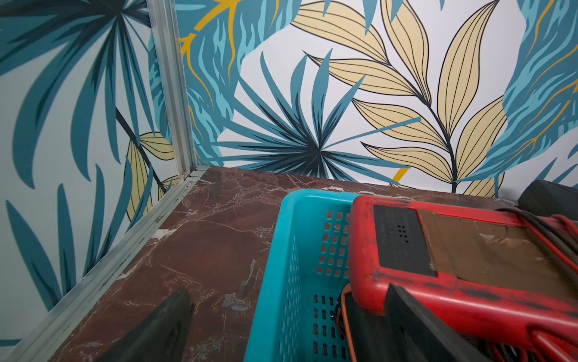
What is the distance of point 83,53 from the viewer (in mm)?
251

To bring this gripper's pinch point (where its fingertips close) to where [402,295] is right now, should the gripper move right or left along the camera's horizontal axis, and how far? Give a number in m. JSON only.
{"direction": "right", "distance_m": 0.047}

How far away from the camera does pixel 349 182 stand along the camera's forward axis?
471 millimetres

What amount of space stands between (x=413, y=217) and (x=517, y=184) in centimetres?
58.0

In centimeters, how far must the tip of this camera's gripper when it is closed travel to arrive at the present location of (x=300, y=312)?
13.6

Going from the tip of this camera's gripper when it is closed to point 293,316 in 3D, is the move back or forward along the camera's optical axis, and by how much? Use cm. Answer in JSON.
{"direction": "forward", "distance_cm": 7.1}

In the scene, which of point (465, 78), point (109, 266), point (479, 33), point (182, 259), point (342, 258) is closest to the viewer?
point (342, 258)

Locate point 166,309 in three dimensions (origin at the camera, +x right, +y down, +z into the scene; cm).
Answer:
(-4.7, 4.6, 7.8)

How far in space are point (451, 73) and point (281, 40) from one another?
339 mm

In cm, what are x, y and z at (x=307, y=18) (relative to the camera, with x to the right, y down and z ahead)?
(3.5, -27.6, 36.9)

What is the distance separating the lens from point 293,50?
39.2 cm

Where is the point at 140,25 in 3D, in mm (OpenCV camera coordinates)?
(-245, -240, 334)

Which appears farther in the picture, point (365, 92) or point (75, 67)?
point (365, 92)

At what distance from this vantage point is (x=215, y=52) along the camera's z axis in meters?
0.398

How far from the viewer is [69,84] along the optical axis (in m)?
0.238

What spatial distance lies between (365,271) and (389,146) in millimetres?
409

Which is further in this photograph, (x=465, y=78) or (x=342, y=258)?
(x=465, y=78)

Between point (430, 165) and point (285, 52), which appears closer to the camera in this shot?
point (285, 52)

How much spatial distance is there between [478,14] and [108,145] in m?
0.646

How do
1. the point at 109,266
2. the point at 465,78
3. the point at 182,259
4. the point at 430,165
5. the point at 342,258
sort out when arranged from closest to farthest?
the point at 342,258 → the point at 182,259 → the point at 109,266 → the point at 465,78 → the point at 430,165

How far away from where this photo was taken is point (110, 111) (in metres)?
0.295

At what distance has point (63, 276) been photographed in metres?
0.253

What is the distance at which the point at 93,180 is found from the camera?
0.279 metres

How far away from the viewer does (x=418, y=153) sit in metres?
0.472

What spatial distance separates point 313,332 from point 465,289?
14.6cm

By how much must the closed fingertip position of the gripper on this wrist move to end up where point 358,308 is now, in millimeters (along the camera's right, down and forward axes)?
(50, 36, 51)
